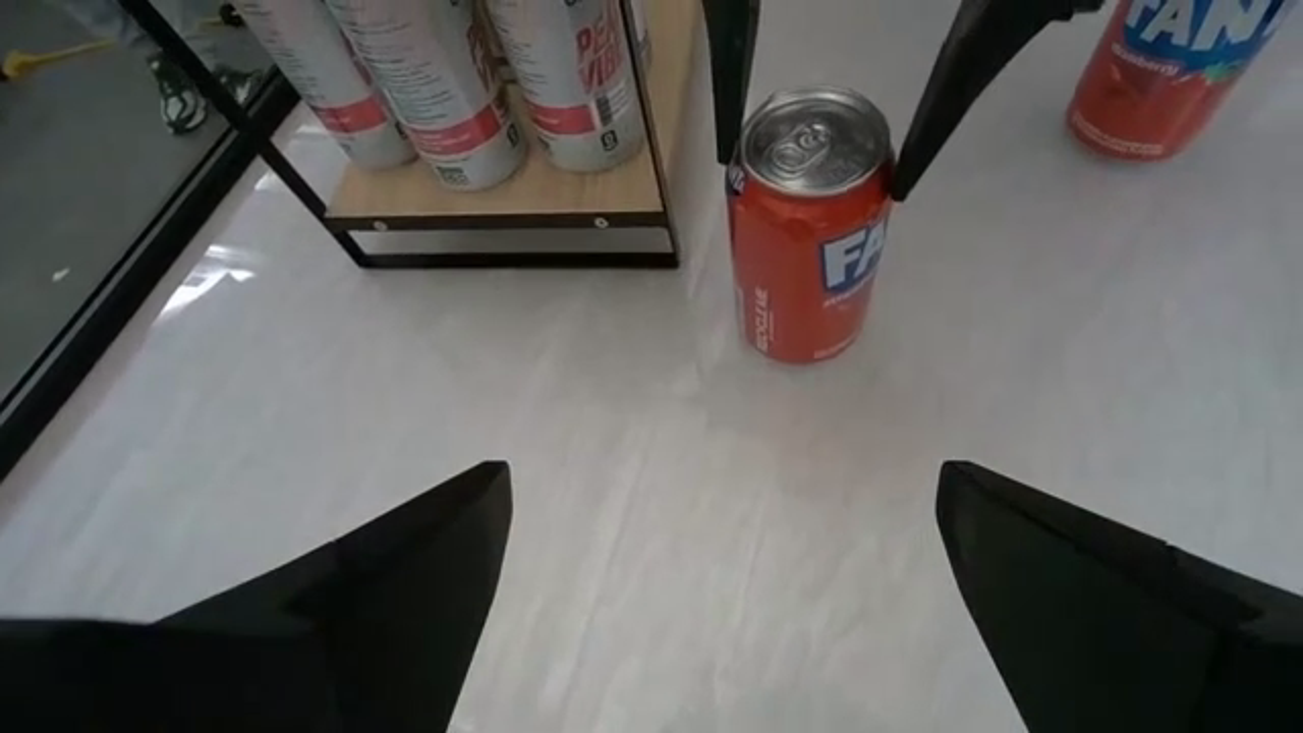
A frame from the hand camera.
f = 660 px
Length of the straight line joining the light wooden board at (395, 196) and the can at (807, 180)?
A: 0.24 metres
B: 0.45 metres
A
What's the grasp width for the can at (807, 180)?
A: 0.02 metres
B: 0.04 metres
C: 0.06 metres
D: 0.09 metres
C
